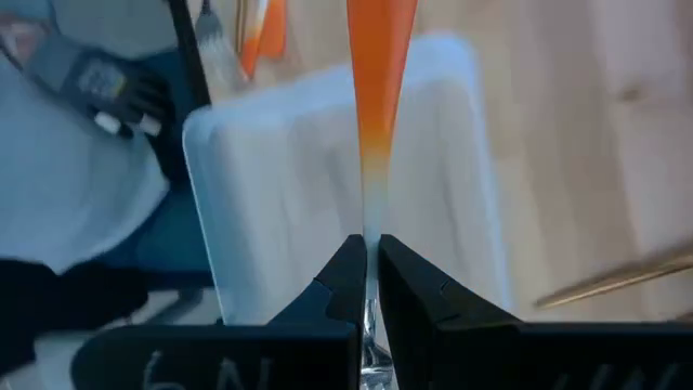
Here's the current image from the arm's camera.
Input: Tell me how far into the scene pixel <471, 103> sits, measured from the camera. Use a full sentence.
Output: The camera is separated from pixel <471, 103> by 0.213 m.
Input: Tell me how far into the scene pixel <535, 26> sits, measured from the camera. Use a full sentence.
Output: The camera is separated from pixel <535, 26> by 0.193 m.
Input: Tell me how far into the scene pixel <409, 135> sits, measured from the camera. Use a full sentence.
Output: The camera is separated from pixel <409, 135> by 0.233 m.
